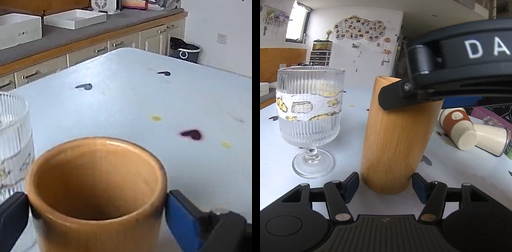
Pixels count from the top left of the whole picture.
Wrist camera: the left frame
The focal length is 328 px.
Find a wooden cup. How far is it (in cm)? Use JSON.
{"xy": [96, 207], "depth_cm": 17.7}
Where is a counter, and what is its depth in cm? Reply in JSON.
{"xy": [27, 48], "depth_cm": 152.4}
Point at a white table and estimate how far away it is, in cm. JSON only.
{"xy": [223, 119], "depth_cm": 45.4}
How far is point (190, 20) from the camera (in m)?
2.555
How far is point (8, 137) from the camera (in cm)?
20.0
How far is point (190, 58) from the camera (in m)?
2.501
